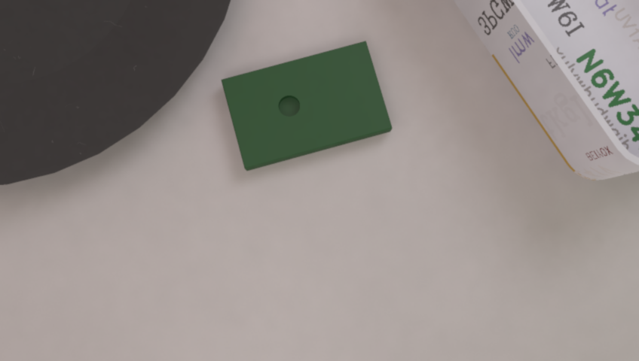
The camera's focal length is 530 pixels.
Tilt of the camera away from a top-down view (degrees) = 7
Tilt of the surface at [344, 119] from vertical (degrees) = 90
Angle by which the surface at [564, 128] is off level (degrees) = 90
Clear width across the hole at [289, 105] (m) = 0.01
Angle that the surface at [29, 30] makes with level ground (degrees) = 0
